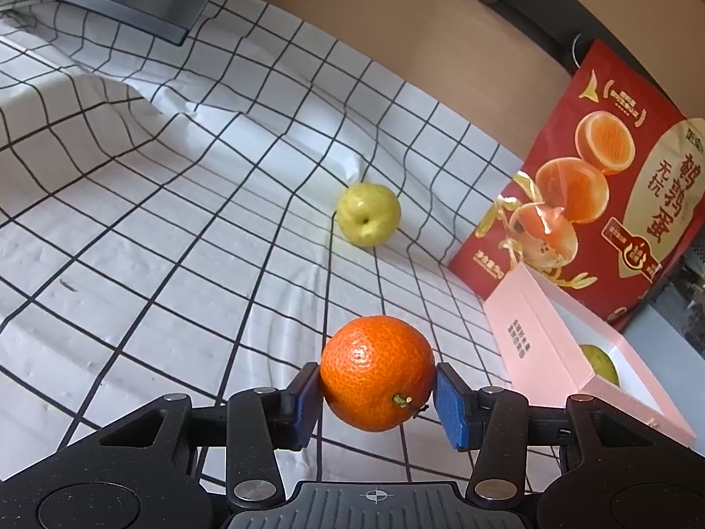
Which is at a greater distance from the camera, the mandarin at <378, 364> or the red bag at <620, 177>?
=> The red bag.
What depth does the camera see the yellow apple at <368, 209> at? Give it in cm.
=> 35.9 cm.
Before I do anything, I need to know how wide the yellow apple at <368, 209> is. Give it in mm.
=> 58 mm.
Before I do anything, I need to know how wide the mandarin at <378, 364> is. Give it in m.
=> 0.038 m.
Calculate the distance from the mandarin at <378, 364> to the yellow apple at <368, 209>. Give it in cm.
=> 25.0 cm.
